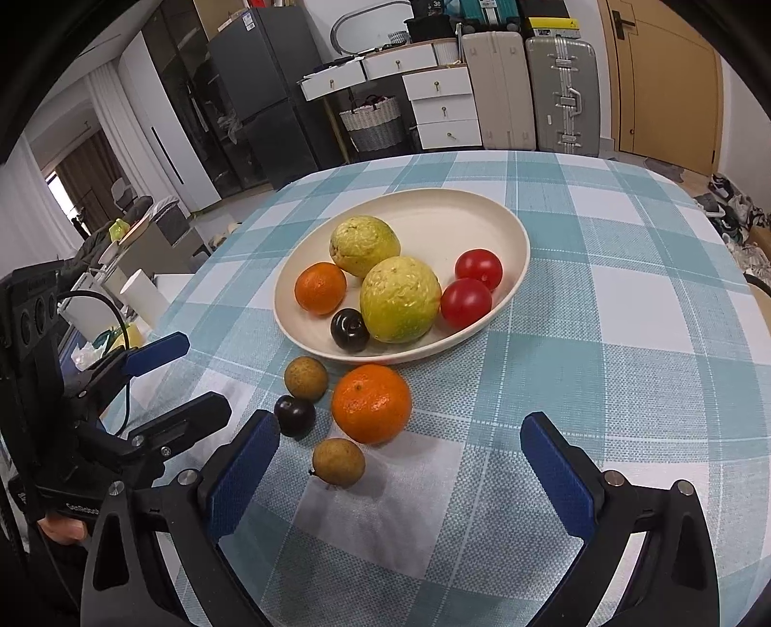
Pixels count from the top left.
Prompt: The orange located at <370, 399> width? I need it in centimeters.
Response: roughly 3.8 cm

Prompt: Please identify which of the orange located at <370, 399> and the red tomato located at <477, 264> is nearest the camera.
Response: That would be the orange.

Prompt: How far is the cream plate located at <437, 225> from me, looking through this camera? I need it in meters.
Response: The camera is 0.252 m from the cream plate located at <437, 225>.

